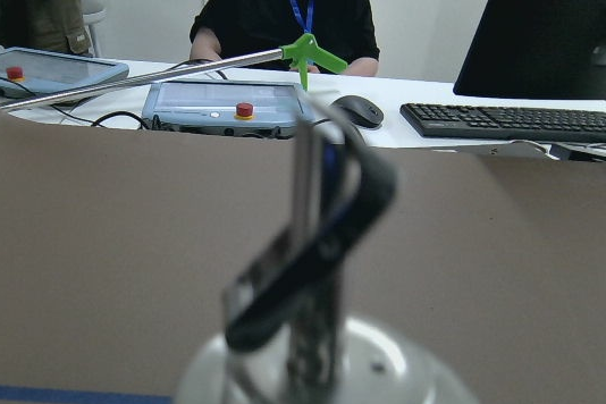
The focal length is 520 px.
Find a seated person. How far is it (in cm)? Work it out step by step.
Pixel: (283, 16)
Opposite edges: (191, 29), (373, 29)
Size in the image = 373 − 191 = 182 px
Physical size ≈ 55.3 cm
Depth = focal length × physical size ÷ size in the image = 520 × 55.3 ÷ 182 = 158.0 cm
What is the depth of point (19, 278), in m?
0.380
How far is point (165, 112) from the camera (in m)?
0.885
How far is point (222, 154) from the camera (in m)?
0.581
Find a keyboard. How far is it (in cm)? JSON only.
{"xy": [515, 120], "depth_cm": 99.4}
